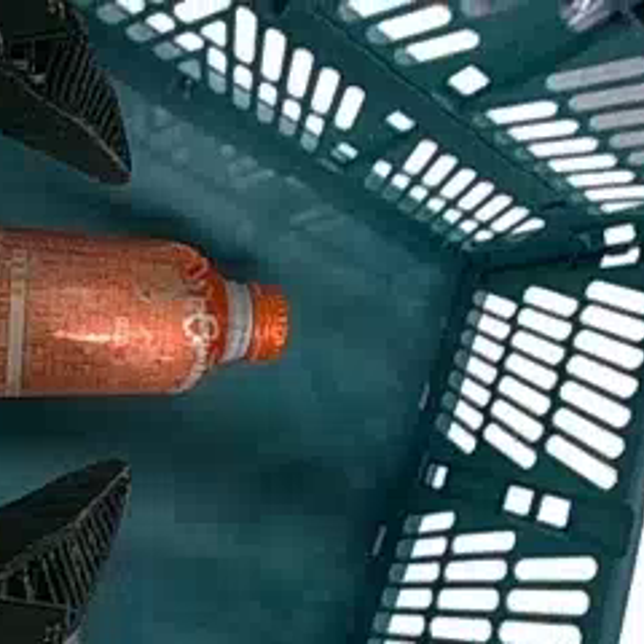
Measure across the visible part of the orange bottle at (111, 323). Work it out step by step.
True size: about 6.1 cm
Opposite edges: (111, 237), (111, 393)
Size in the image = 393 - 237 = 156 px
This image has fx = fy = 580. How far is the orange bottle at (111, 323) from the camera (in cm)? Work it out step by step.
Distance = focal length * true size / size in the image = 580 * 6.1 / 156 = 22.7 cm
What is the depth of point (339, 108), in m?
0.269
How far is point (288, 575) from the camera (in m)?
0.328
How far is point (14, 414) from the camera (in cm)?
26.7
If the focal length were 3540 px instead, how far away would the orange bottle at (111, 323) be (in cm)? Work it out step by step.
Distance = focal length * true size / size in the image = 3540 * 6.1 / 156 = 138.4 cm
